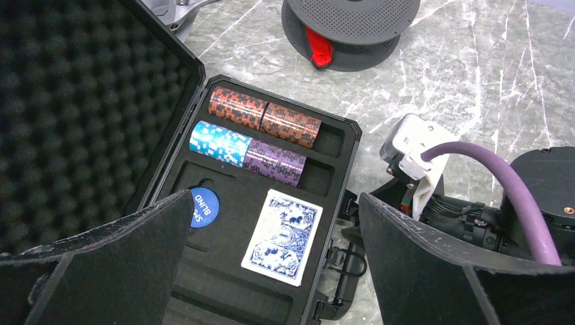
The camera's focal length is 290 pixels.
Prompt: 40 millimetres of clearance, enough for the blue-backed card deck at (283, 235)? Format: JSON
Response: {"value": false}

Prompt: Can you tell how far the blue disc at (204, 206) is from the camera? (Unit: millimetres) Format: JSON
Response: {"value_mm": 332}

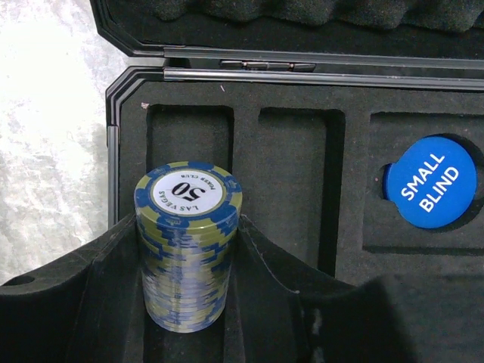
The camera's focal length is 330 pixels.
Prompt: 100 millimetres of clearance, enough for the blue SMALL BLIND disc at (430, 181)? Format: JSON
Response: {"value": true}

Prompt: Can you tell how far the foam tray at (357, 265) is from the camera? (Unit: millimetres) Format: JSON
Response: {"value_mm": 157}

